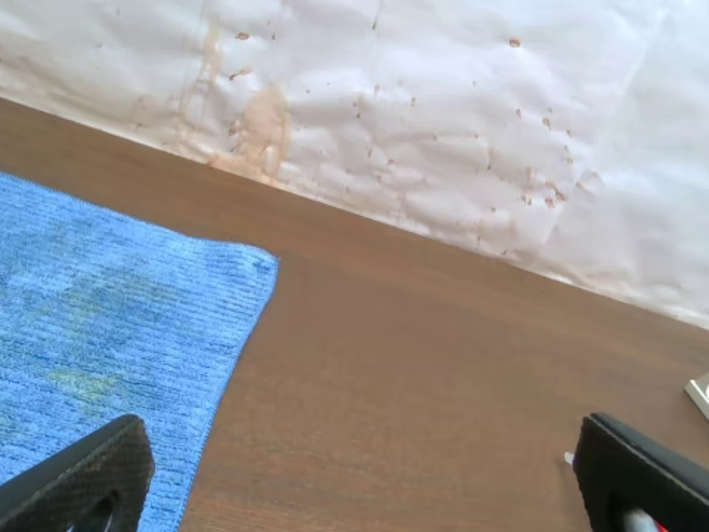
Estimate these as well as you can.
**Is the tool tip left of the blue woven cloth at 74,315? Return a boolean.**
False

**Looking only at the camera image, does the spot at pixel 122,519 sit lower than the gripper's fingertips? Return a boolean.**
True

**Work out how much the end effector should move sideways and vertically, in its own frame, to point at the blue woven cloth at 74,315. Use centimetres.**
19.9 to the left and 9.8 down

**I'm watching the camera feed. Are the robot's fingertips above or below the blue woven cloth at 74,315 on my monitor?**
Below

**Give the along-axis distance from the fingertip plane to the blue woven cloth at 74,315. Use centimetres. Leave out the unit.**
19.0

